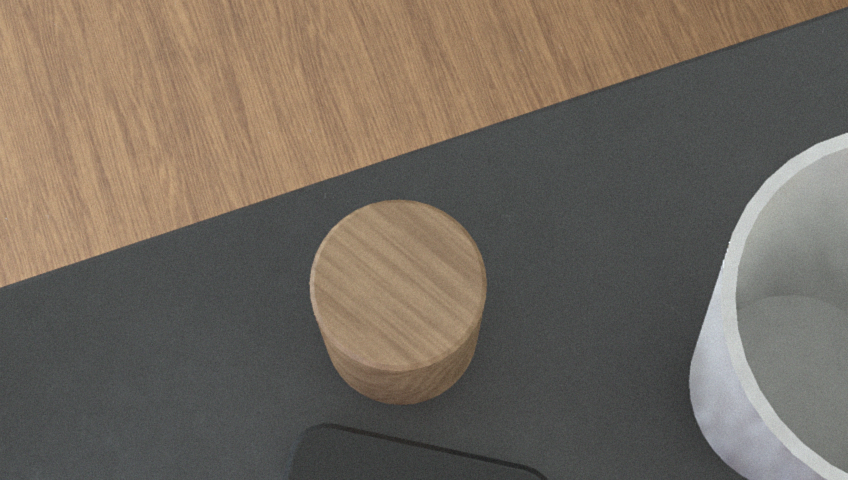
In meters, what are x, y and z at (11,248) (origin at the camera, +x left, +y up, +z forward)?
(0.413, -0.009, 1.246)

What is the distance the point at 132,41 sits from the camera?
1312 mm

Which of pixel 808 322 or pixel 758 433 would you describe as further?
pixel 808 322

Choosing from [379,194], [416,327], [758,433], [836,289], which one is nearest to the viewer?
[758,433]

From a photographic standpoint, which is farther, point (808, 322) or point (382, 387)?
point (808, 322)

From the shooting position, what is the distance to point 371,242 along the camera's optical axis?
29.7 centimetres

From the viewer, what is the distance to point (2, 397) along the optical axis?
13.27 inches

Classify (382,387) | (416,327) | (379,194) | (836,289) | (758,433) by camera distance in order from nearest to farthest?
(758,433), (416,327), (382,387), (836,289), (379,194)

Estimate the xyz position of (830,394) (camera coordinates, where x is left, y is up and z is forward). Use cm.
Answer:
(-10.9, -4.1, 33.4)

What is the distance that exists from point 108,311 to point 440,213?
4.13 inches

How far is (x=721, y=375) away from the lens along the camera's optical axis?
268 mm

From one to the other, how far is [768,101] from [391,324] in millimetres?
143

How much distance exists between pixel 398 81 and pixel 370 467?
100.1 cm

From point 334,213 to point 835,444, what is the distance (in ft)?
0.491

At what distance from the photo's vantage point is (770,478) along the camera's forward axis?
29.9 centimetres

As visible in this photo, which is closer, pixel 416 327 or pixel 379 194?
pixel 416 327

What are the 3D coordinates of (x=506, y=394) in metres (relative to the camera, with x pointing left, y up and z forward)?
(-0.022, -0.042, 0.338)

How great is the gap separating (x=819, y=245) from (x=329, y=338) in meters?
0.125

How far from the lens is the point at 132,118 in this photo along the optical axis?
4.222ft

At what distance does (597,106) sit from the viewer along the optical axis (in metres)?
0.362

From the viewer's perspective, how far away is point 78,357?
0.340 m

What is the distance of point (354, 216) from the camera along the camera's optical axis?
0.299 m

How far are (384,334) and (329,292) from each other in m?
0.017
